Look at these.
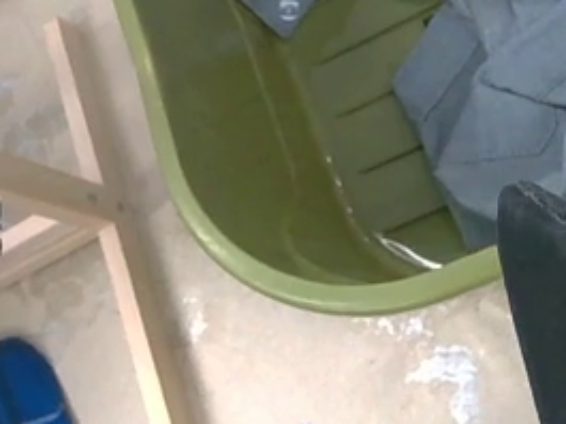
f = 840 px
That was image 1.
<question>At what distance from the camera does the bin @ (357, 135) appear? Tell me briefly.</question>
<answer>Somewhere near 41.5 centimeters.</answer>
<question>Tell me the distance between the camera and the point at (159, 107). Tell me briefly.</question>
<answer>Approximately 28.9 centimeters.</answer>
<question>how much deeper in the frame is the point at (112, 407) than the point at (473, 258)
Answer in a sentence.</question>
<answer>It's 23.6 centimeters deeper.</answer>
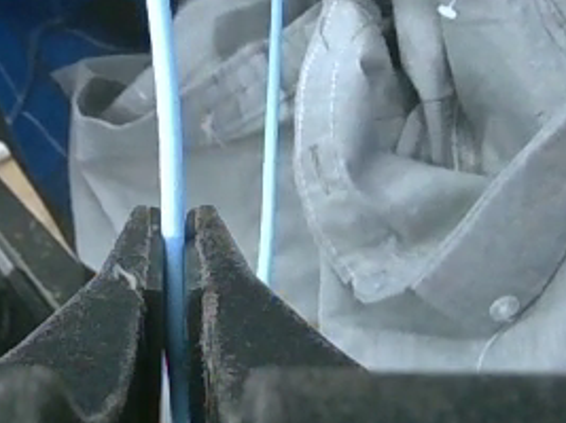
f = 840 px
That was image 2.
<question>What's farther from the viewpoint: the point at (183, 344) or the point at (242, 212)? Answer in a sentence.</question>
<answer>It's the point at (242, 212).</answer>
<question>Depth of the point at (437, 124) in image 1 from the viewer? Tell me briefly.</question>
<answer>Depth: 38.9 centimeters.</answer>
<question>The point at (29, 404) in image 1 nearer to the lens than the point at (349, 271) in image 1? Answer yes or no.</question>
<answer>No</answer>
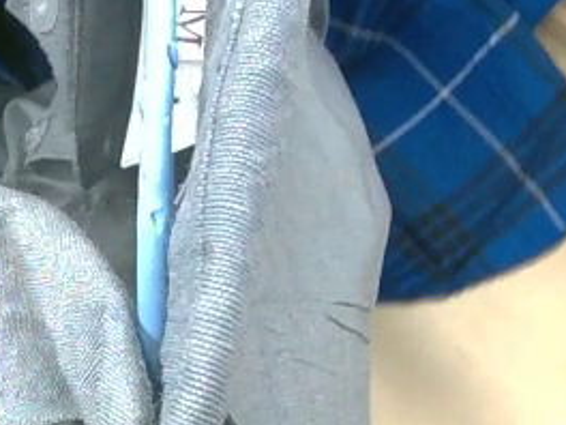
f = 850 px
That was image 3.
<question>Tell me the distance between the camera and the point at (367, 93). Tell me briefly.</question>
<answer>Around 48.5 centimeters.</answer>
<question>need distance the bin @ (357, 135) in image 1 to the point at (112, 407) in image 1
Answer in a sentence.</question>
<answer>That's roughly 20.4 centimeters.</answer>
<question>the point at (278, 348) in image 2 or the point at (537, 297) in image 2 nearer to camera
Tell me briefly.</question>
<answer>The point at (278, 348) in image 2.</answer>
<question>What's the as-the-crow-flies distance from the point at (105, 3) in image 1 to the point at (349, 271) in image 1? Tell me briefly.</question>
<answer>roughly 30.0 centimeters</answer>
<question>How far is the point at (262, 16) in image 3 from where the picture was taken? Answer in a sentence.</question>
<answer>It's 9.5 centimeters away.</answer>
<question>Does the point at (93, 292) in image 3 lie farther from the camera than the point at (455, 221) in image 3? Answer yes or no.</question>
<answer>No</answer>
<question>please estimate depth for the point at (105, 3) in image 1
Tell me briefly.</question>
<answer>53.2 centimeters.</answer>
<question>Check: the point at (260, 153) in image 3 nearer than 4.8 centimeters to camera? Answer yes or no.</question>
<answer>No</answer>
